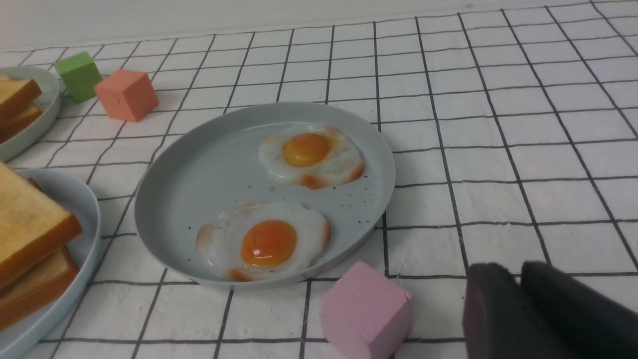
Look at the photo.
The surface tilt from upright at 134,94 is 1 deg.
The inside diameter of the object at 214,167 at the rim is 17.9 centimetres.
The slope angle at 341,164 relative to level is 5 deg.
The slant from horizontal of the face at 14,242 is 0 deg.
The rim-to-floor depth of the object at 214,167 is 1.6 centimetres.
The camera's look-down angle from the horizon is 42 deg.
